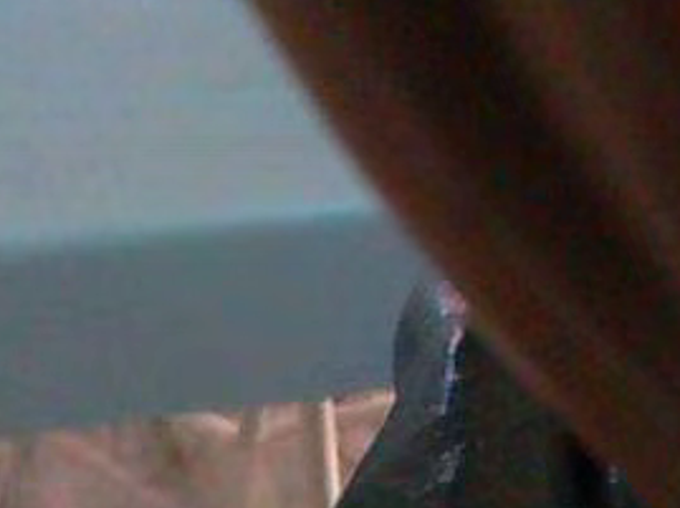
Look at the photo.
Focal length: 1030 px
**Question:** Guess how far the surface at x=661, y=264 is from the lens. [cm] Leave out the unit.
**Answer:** 4.8

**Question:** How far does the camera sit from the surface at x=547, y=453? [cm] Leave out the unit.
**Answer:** 6.1

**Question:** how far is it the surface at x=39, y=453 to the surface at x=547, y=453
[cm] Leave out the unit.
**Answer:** 111.9

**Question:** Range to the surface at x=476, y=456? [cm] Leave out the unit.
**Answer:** 6.3

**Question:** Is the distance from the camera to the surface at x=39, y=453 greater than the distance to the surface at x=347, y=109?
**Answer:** yes

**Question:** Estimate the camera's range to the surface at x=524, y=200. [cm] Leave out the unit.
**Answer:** 4.9

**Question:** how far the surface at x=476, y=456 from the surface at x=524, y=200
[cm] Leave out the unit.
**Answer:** 2.1

